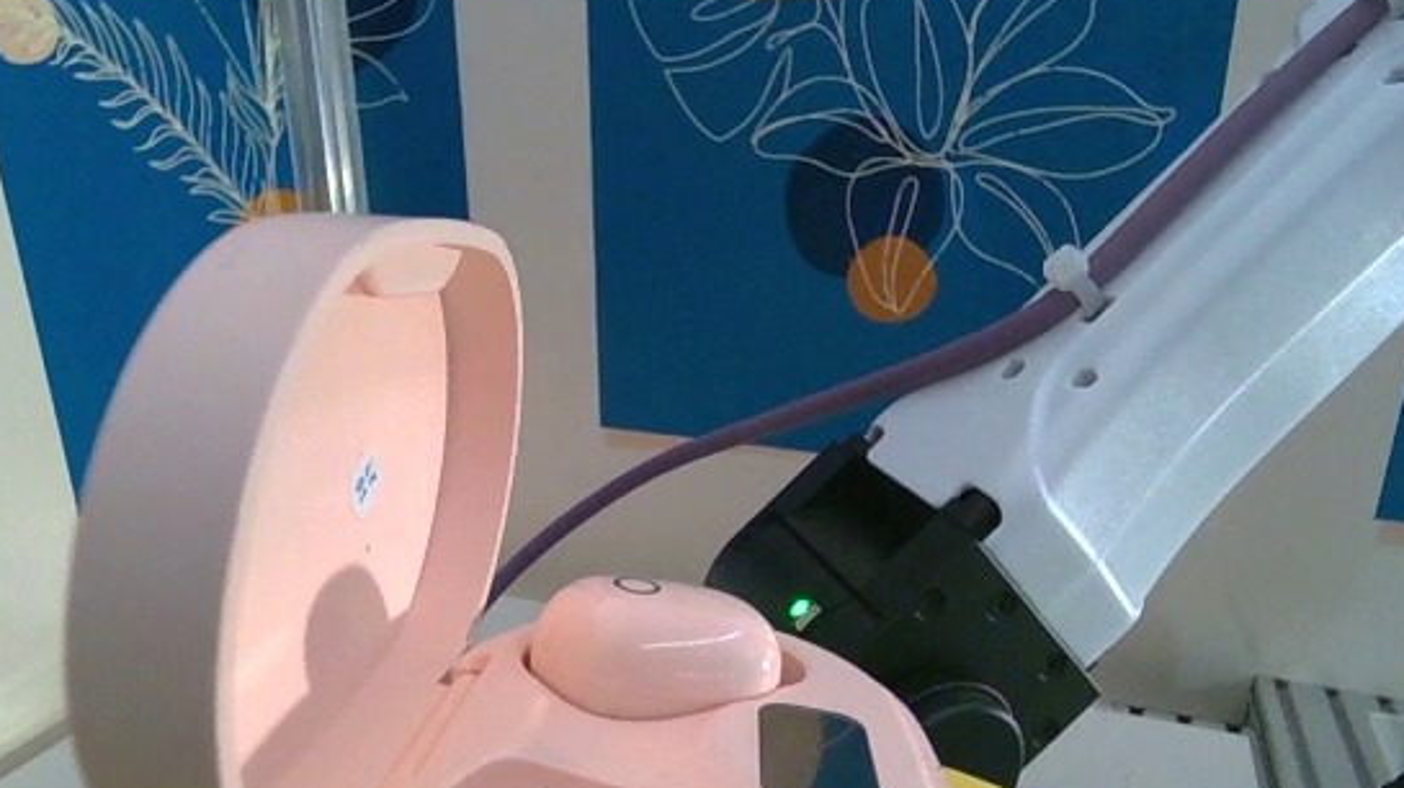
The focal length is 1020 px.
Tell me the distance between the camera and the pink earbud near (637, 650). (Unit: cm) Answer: 8.8
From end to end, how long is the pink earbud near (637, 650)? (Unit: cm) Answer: 2.3
